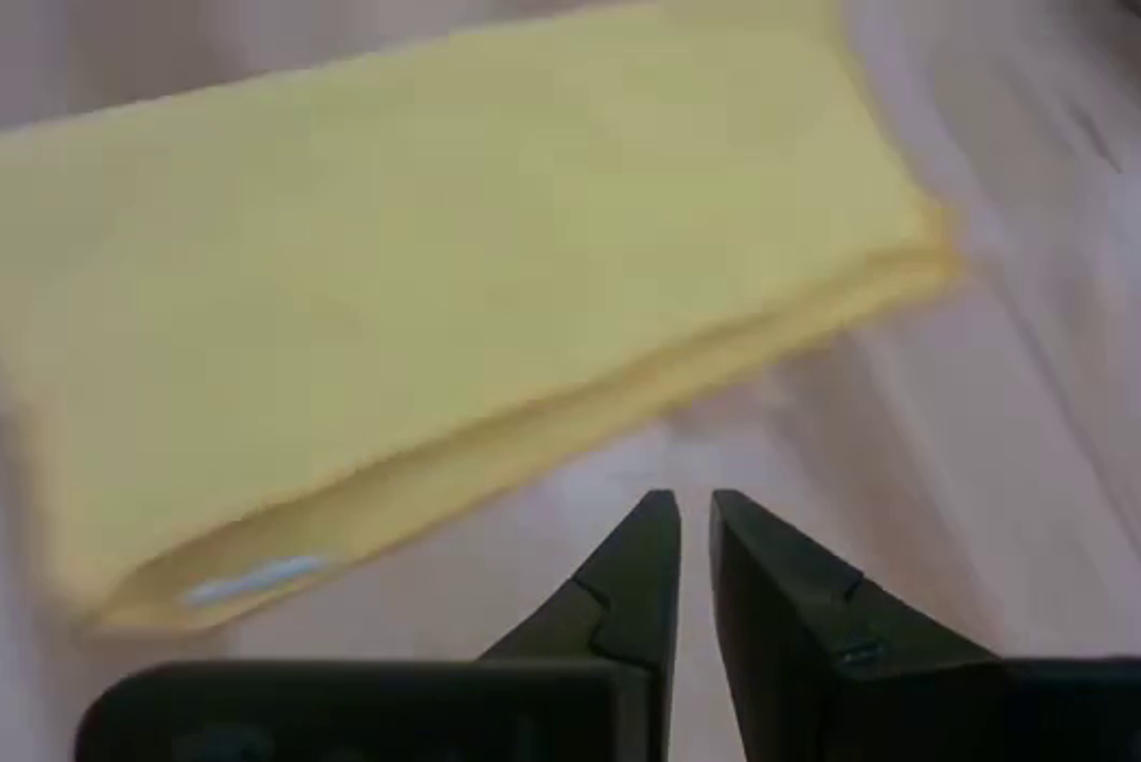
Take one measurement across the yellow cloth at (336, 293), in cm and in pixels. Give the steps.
True size ≈ 30.9 cm
Edge pixels: (13, 409), (865, 104)
Apparent size = sqrt((865 - 13)^2 + (409 - 104)^2) = 905 px
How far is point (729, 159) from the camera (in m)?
0.27
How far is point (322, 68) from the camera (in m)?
0.23
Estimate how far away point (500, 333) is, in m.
0.22
